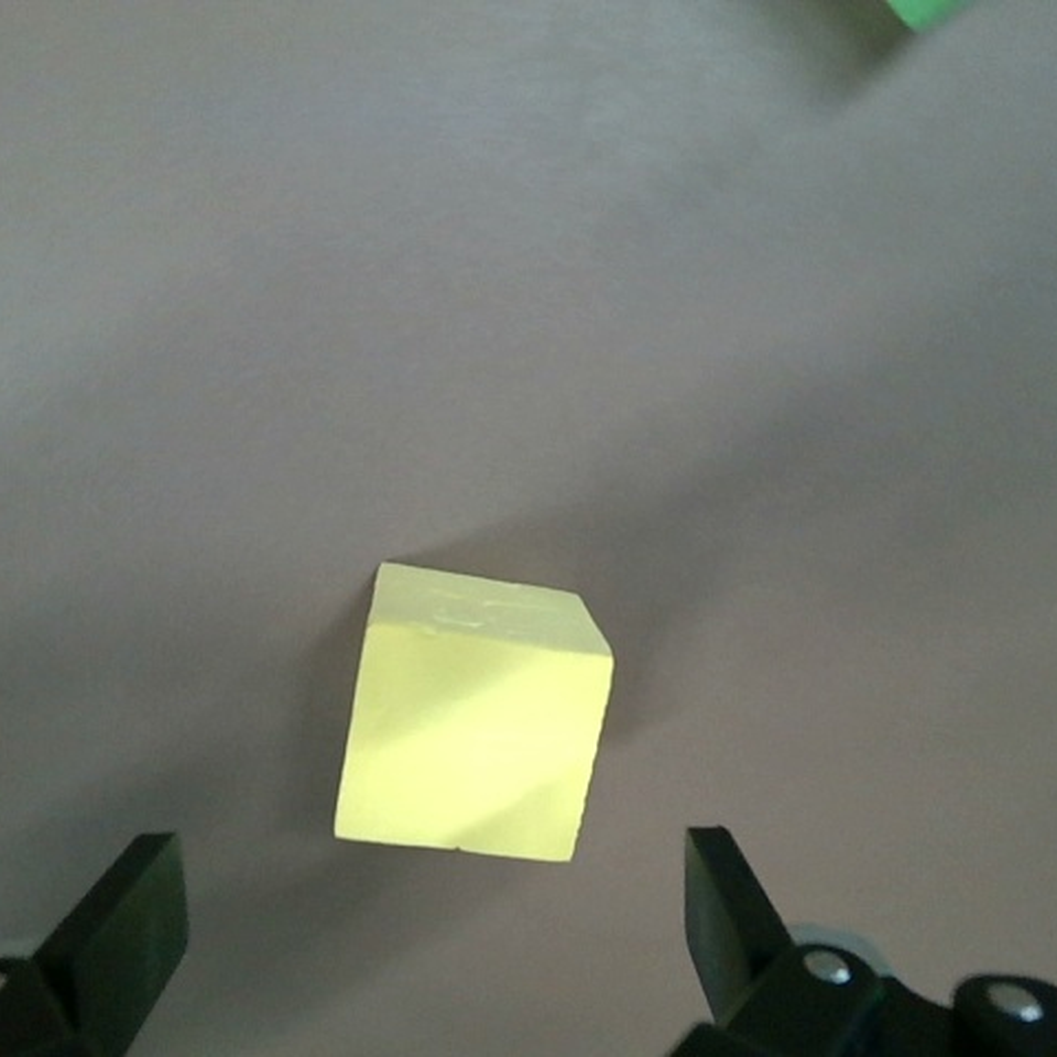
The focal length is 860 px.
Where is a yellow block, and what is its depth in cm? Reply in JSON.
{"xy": [483, 672], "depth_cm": 20.3}
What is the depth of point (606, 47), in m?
0.238
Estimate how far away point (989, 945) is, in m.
0.311
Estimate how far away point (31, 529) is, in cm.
25.3
